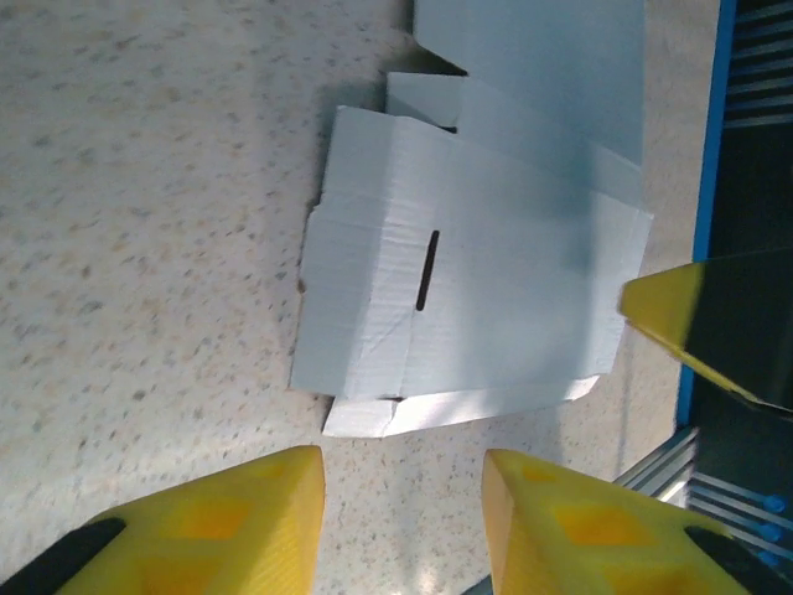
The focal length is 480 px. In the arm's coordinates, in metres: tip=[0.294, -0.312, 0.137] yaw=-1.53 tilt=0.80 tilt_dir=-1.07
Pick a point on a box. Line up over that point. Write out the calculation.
Box: at (471, 285)
Spot straight below the gripper: (185, 350)
Gap right in the image ≈ 0.136 m
Gap up in the image ≈ 0.016 m
Image right, in the arm's axes = (cos(yaw), sin(yaw)) = (cos(-1.53), sin(-1.53)) = (0.041, -0.999)
Image up, in the arm's axes = (-sin(yaw), cos(yaw)) = (0.999, 0.041)
Move = gap right × image right + gap up × image up = 0.136 × (0.041, -0.999) + 0.016 × (0.999, 0.041) = (0.022, -0.135) m
New position = tip + move = (0.294, -0.312) + (0.022, -0.135) = (0.316, -0.447) m
Distance to move = √(0.022² + (-0.135)²) = 0.137 m
Already lined up (within 0.02 m)? 0.137 ≥ 0.02, so no
